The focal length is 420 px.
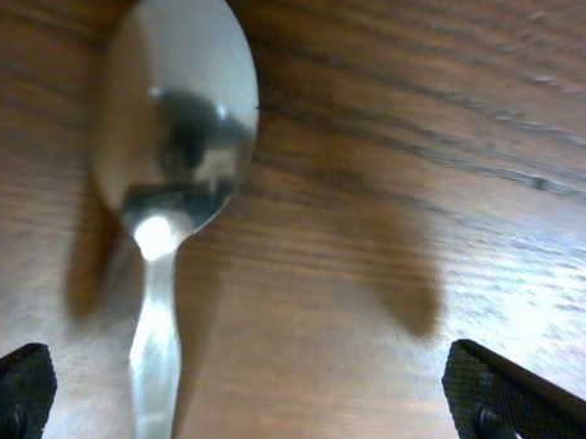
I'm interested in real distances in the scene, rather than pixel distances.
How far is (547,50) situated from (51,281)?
11.1 centimetres

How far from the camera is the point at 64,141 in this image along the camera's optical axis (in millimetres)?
77

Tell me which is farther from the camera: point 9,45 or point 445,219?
point 445,219

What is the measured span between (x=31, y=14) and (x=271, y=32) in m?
0.04

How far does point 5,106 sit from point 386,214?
0.257ft

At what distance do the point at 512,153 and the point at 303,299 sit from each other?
0.05 metres

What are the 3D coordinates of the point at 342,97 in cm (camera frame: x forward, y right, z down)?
(7.7, 0.9, -2.3)

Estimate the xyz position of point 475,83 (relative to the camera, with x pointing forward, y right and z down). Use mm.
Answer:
(78, 33, -25)

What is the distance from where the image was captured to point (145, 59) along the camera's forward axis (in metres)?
0.07

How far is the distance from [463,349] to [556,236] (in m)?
0.03

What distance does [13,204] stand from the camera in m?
0.08

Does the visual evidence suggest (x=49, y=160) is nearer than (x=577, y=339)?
Yes

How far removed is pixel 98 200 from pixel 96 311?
0.098ft

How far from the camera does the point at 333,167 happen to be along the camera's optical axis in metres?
0.08

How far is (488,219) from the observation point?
91 millimetres

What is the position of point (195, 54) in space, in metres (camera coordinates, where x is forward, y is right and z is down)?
(0.068, -0.016, -0.028)

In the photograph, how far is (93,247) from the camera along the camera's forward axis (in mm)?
88

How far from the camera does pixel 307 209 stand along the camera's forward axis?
8.7 centimetres

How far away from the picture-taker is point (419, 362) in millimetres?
109

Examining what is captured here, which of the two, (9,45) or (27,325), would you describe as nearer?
(9,45)

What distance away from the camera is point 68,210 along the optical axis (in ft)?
0.28
